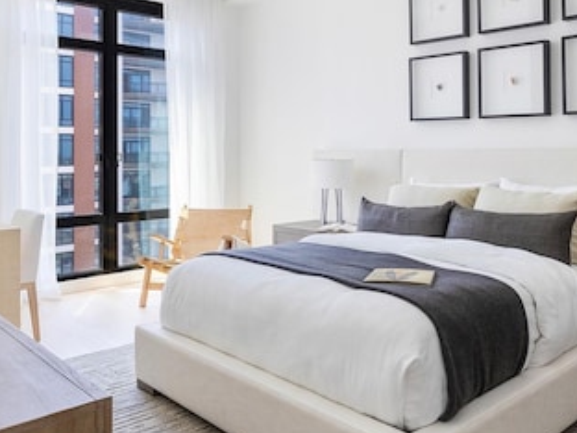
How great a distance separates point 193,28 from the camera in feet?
17.3

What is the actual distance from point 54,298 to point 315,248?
258 centimetres

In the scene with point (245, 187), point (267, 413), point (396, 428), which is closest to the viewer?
point (396, 428)

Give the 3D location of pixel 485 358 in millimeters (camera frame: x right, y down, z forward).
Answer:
(684, 483, 2031)

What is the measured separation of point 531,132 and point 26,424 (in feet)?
11.0

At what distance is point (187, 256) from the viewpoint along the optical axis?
4579 mm

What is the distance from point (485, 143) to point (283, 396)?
2.37 m

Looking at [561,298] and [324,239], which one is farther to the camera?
[324,239]

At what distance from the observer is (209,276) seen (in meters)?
2.71

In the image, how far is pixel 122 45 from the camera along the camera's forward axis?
5118 millimetres

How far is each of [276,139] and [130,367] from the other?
2658 mm

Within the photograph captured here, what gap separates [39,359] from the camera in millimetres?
1094

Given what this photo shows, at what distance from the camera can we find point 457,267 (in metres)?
2.56

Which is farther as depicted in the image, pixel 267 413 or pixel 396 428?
pixel 267 413

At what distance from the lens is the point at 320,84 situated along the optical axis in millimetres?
4883

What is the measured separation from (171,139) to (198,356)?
3085mm

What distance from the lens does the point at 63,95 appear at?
4877 millimetres

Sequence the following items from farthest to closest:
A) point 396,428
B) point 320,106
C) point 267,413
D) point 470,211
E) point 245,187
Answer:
point 245,187 → point 320,106 → point 470,211 → point 267,413 → point 396,428

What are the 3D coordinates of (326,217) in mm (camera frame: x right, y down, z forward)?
(307, -4, 4609)

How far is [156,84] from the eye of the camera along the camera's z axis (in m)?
5.35

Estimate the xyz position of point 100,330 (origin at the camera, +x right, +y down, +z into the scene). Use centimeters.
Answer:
(-122, 73, 408)

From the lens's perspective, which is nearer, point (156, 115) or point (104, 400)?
point (104, 400)

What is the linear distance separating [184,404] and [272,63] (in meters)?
3.48
